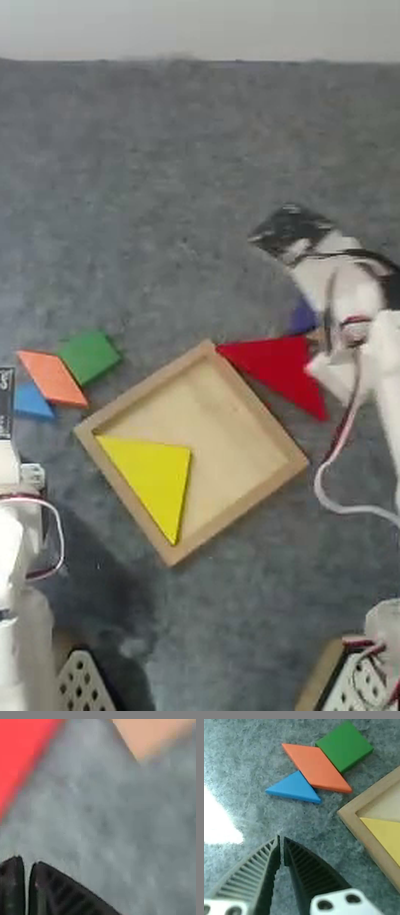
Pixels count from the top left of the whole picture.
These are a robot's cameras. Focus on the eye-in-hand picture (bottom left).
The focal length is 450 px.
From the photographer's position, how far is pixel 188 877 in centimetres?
20.5

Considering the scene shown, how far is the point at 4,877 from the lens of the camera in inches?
4.63

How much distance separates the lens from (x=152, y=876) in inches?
7.90

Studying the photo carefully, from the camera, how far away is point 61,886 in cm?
11.6

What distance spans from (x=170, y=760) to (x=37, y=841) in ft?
0.207

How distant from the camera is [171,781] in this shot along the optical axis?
0.188 metres

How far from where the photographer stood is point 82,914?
0.348ft

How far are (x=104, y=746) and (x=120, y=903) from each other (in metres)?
0.071

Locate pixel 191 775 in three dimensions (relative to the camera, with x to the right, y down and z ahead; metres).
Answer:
(0.038, -0.017, 0.189)

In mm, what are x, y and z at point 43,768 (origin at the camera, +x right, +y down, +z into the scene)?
(-21, -19, 173)

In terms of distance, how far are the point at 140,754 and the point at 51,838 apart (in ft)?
0.161

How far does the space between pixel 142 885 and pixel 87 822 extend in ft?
0.129

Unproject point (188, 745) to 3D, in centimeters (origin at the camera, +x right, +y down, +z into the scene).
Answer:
(3.6, -2.9, 18.3)

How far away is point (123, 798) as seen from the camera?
0.185 metres

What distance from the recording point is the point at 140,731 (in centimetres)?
17.4

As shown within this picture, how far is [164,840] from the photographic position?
196 millimetres
